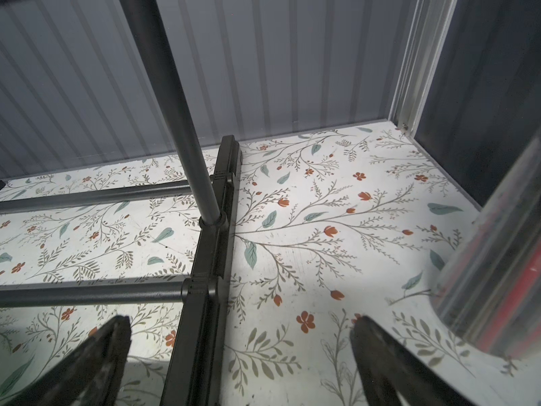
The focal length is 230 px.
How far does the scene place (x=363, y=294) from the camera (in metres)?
0.23

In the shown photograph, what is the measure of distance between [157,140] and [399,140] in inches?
18.35

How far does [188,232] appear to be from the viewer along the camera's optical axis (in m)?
0.30

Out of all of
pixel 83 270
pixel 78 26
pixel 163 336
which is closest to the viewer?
pixel 163 336

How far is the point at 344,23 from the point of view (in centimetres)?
37.3

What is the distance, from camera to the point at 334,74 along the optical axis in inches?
16.58

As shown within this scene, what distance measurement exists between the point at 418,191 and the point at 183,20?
41.9 cm

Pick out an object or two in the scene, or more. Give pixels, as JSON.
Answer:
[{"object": "clear tube", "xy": [525, 246]}]

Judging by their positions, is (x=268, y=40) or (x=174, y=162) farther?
(x=174, y=162)

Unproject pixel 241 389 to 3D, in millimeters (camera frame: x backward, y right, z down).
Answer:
(-182, -24, 139)

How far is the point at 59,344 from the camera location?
0.699ft

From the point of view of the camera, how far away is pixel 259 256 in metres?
0.27

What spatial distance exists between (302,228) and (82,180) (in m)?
0.45

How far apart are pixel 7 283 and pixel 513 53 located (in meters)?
0.66

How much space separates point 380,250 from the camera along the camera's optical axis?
0.26 metres

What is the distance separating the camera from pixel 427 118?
0.42 meters

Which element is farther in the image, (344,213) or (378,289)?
(344,213)

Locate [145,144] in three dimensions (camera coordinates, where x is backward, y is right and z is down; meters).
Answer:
(-0.482, -0.283, -0.123)
